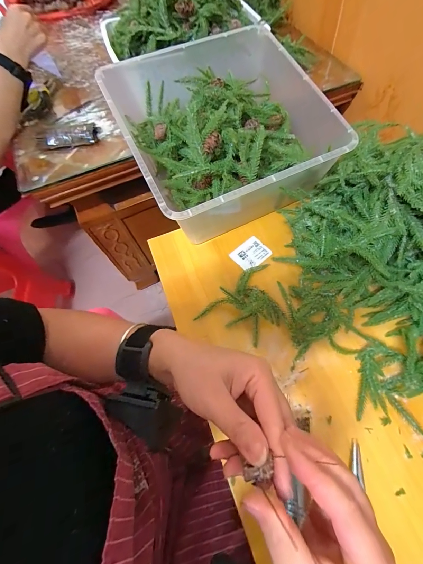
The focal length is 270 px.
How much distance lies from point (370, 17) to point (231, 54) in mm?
360

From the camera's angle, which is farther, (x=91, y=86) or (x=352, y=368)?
(x=91, y=86)

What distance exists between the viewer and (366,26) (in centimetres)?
57.2

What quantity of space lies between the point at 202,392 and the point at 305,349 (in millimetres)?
215

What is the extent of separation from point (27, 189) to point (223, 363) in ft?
1.787

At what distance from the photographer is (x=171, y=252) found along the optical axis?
48.7cm

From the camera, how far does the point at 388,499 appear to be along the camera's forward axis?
300 mm

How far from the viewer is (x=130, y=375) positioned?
26.6 centimetres

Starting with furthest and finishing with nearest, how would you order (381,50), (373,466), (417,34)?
(381,50) > (417,34) > (373,466)

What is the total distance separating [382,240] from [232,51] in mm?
481

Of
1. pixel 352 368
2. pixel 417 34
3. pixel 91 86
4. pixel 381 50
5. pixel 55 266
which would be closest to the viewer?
pixel 352 368

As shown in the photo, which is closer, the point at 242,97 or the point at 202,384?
the point at 202,384

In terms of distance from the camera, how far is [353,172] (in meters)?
0.383

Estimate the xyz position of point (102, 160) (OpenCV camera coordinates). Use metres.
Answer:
(-0.212, -0.245, 0.562)

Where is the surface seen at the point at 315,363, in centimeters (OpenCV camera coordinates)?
(14.6, 11.1, 36.7)

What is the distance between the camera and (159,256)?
0.493m

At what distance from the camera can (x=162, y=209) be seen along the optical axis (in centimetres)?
33.5

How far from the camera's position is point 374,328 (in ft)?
1.238

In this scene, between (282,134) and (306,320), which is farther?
(282,134)

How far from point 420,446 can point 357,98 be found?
774 mm

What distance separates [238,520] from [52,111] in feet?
2.838

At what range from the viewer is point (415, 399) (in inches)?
13.14

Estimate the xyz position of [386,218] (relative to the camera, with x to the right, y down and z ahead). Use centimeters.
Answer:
(23.1, -8.3, 32.6)
